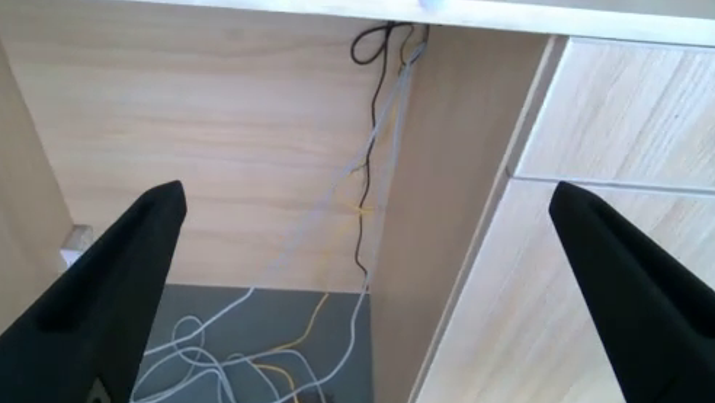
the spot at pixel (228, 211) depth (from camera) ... 111 cm.
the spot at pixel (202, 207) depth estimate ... 110 cm.
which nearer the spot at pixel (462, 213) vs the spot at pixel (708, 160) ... The spot at pixel (708, 160).
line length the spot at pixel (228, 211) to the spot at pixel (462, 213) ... 69 cm.
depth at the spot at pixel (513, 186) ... 45 cm.
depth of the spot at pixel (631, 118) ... 40 cm.
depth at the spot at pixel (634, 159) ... 43 cm.
